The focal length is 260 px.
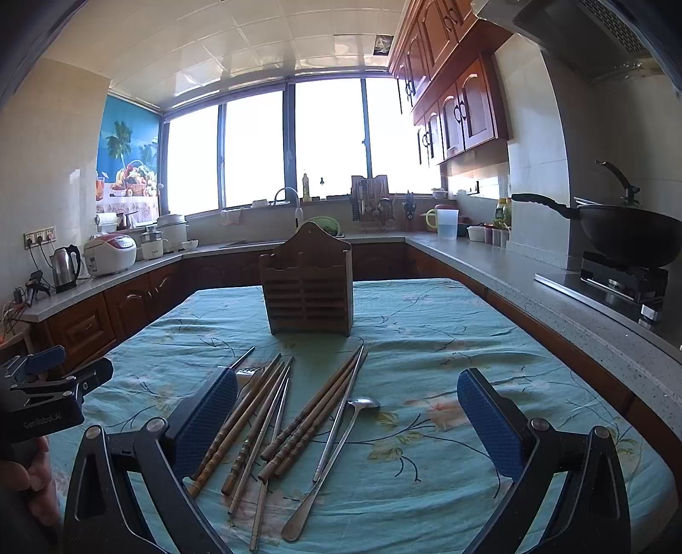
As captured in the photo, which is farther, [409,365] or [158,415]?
[409,365]

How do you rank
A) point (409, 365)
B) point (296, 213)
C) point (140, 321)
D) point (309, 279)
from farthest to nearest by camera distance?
point (296, 213), point (140, 321), point (309, 279), point (409, 365)

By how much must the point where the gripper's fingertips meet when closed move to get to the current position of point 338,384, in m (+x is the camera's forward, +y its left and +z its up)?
(0.151, 0.009, -0.068)

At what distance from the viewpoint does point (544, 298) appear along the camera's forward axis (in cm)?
35.6

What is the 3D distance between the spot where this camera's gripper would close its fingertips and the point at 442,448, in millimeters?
135

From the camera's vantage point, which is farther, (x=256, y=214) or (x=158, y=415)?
(x=256, y=214)

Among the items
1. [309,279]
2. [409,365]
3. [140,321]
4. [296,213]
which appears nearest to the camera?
[409,365]

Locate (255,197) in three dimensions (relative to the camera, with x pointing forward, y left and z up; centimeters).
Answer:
(215.3, 81.4, 84.5)

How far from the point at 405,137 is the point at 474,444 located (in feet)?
8.397

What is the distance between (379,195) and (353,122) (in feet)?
2.601

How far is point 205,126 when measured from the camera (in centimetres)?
182.1

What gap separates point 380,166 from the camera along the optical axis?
220.2 centimetres

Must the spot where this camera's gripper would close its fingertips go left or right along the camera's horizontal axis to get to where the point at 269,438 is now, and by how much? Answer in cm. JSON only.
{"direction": "left", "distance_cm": 7.1}

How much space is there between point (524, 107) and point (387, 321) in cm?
85.4

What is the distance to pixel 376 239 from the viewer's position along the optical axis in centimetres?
140.9

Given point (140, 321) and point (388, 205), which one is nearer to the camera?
point (140, 321)

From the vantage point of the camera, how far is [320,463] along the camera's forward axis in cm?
17.6

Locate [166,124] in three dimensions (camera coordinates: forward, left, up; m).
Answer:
(1.686, 1.732, 1.613)

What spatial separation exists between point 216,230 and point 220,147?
30.84 inches

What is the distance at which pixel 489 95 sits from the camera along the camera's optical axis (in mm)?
664

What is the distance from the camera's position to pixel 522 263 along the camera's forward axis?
2.072 ft

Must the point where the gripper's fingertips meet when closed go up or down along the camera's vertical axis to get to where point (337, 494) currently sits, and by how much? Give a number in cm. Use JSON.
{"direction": "down", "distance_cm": 11.1}

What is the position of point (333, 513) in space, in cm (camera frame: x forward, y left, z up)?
(13.2, 0.8, -15.3)

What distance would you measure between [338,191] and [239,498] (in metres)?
2.341

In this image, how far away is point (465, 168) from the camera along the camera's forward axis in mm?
1460

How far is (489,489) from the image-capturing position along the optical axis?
0.425 feet

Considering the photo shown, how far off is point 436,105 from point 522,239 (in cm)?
107.0
